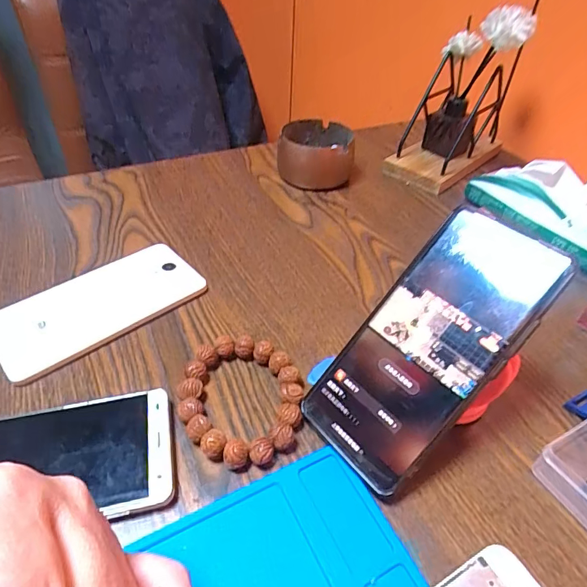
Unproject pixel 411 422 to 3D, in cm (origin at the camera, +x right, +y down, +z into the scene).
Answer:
(6.5, 7.1, 24.0)

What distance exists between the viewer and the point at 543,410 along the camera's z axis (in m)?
0.290

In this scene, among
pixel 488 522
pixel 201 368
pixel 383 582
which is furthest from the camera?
pixel 201 368

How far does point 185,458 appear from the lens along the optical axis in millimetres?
254

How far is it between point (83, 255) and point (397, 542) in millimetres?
336

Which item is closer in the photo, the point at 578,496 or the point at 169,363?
the point at 578,496

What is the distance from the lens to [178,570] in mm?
158

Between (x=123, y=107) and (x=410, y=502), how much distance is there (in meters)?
0.947

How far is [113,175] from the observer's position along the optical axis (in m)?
0.496

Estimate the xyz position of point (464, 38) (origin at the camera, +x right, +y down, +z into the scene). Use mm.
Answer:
(191, -285, 485)

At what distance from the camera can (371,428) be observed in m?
0.250

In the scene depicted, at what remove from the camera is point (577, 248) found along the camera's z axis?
39.4 centimetres

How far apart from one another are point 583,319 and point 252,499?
290mm

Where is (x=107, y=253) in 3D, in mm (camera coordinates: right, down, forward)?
(-168, -36, 392)

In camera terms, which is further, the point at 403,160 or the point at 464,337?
the point at 403,160

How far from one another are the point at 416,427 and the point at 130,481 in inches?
6.17

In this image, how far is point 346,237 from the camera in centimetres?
42.3

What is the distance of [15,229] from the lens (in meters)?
0.411

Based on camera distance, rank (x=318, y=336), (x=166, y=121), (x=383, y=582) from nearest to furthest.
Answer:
1. (x=383, y=582)
2. (x=318, y=336)
3. (x=166, y=121)

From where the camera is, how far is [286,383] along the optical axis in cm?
27.9

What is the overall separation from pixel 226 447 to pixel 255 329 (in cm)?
10.6

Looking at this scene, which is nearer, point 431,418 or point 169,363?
point 431,418
